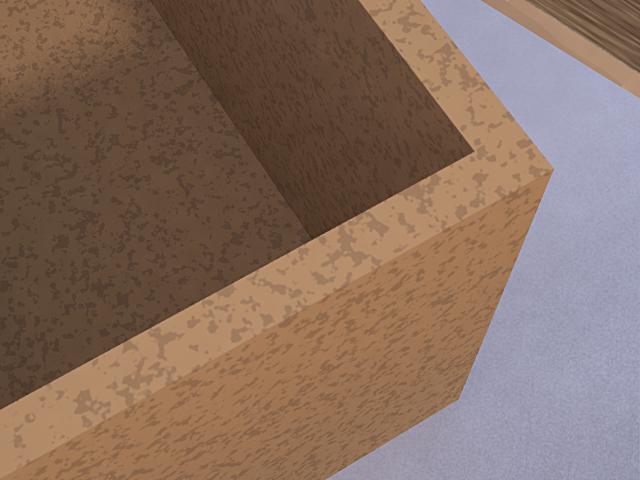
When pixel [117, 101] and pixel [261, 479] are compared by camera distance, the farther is pixel [117, 101].
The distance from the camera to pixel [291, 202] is 31.9 centimeters.
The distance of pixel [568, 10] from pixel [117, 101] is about 104.3 centimeters.
